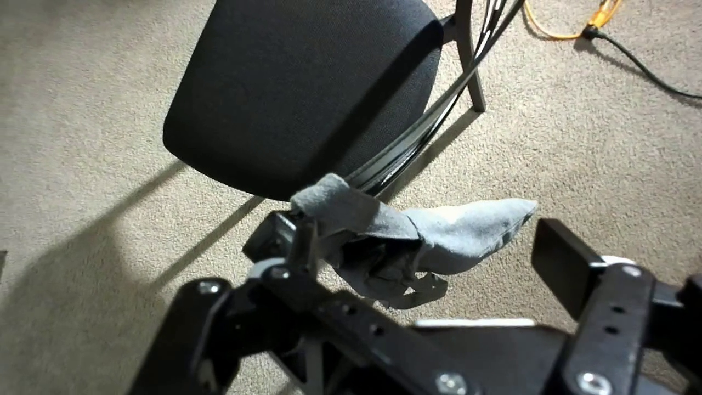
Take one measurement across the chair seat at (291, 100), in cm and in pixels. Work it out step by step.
Real size ~ 43.3 cm
Opposite edges: (173, 100), (428, 100)
Size in the image = 428 - 173 = 255 px
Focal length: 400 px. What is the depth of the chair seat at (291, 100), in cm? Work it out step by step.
Distance from the camera = focal length * real size / size in the image = 400 * 43.3 / 255 = 67.9 cm
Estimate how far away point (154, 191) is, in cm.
130.5
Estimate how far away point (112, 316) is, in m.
1.281
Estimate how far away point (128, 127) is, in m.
1.384
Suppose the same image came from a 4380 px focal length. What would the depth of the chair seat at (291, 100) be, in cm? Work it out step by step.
Distance from the camera = focal length * real size / size in the image = 4380 * 43.3 / 255 = 743.7 cm
